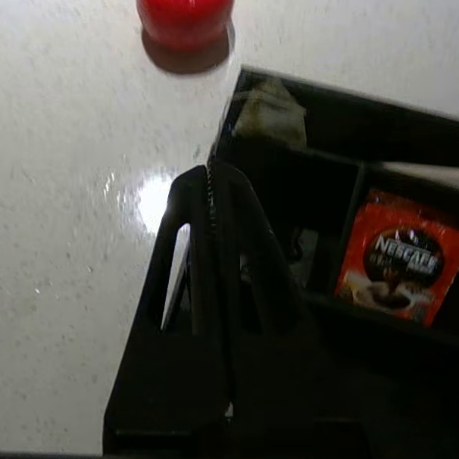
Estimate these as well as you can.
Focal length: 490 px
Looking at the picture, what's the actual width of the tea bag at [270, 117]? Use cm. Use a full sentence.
The physical width of the tea bag at [270, 117] comes out to 3.6cm.

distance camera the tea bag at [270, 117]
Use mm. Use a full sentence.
The tea bag at [270, 117] appears at a camera distance of 275mm.

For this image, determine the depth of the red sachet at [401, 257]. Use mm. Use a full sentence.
From where the picture was taken, the red sachet at [401, 257] is about 294mm away.

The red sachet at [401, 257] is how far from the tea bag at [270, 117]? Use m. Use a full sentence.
The vector from the tea bag at [270, 117] to the red sachet at [401, 257] has a length of 0.118m.

